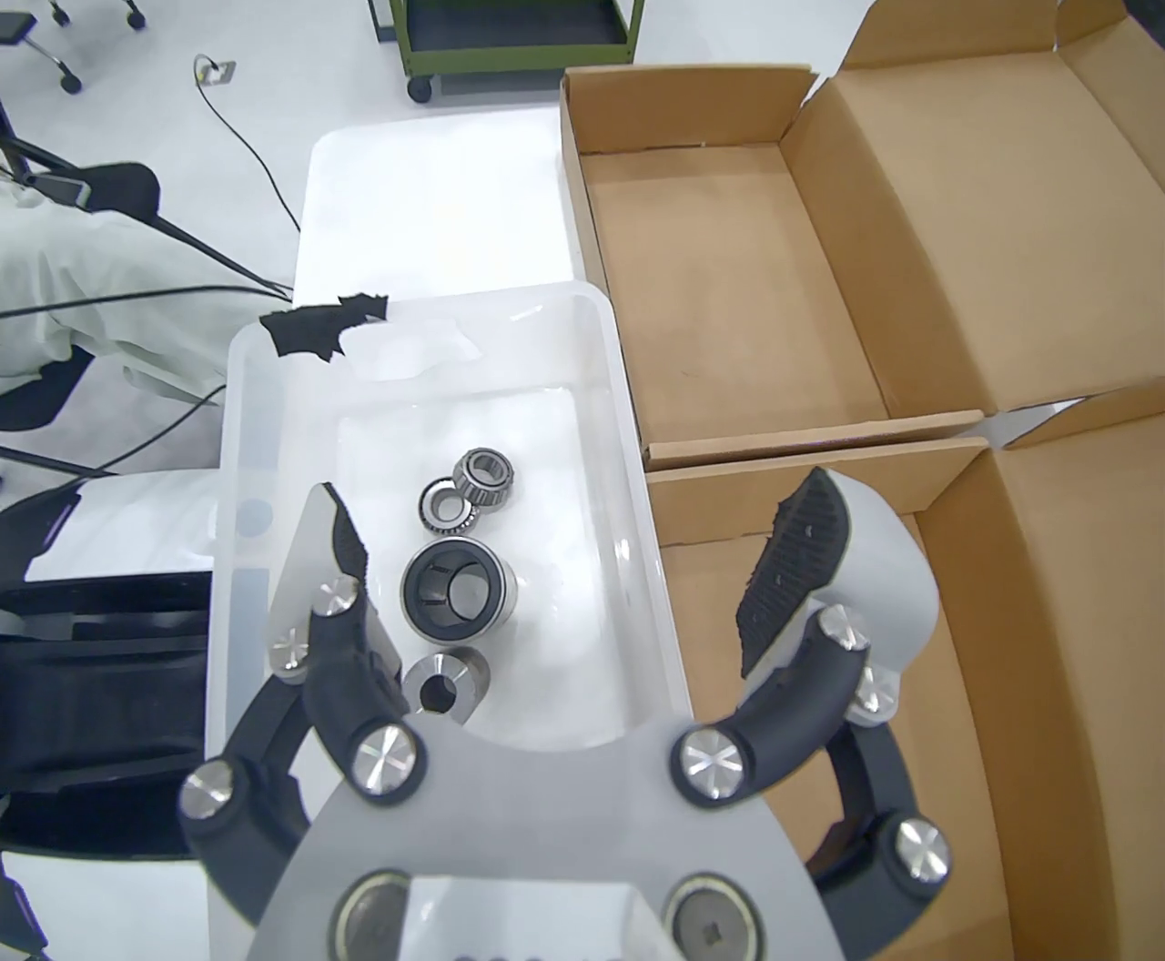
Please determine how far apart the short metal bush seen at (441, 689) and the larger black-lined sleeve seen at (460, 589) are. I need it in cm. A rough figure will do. It's about 5 cm.
